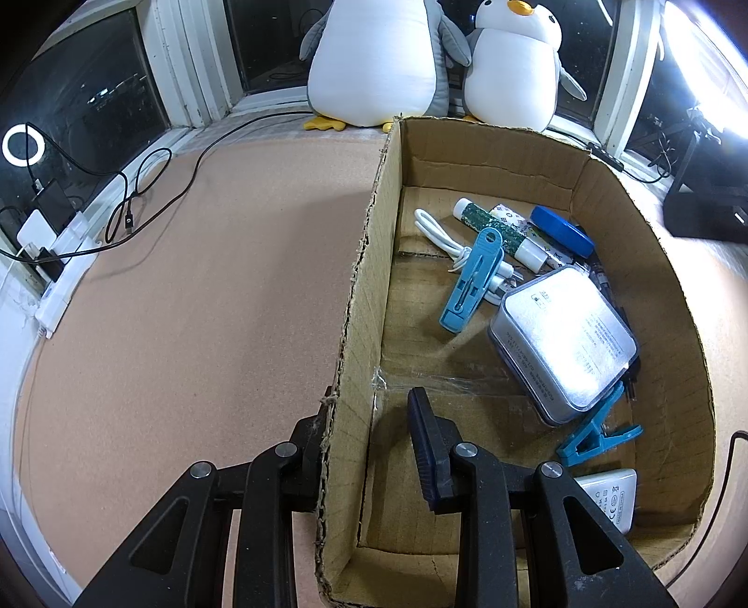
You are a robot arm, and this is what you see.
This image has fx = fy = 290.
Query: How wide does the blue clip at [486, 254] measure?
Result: ~15 millimetres
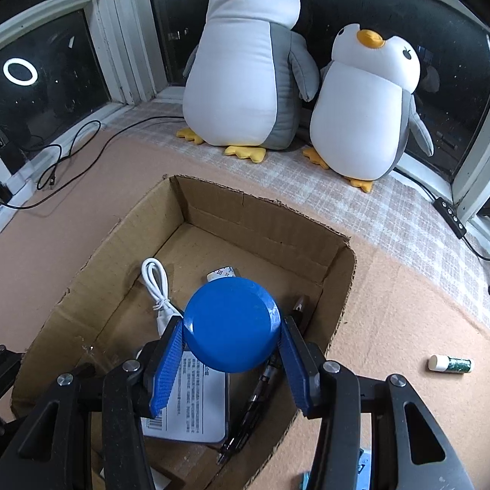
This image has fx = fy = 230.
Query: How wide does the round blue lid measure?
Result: ~48 millimetres
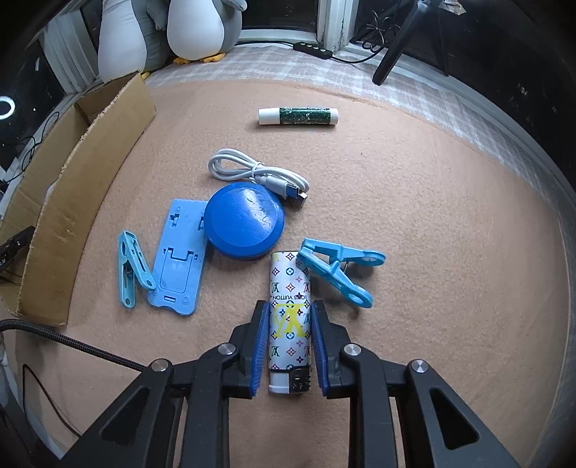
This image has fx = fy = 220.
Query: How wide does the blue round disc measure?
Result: ~49 millimetres
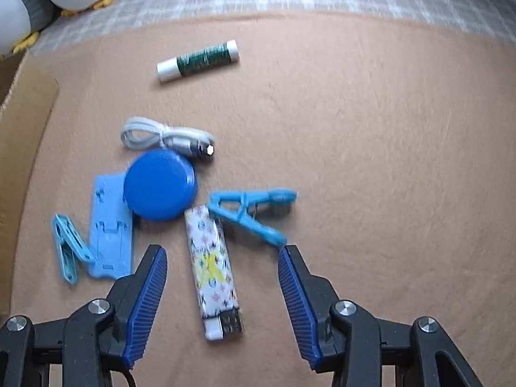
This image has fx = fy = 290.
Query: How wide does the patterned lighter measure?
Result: ~22 millimetres
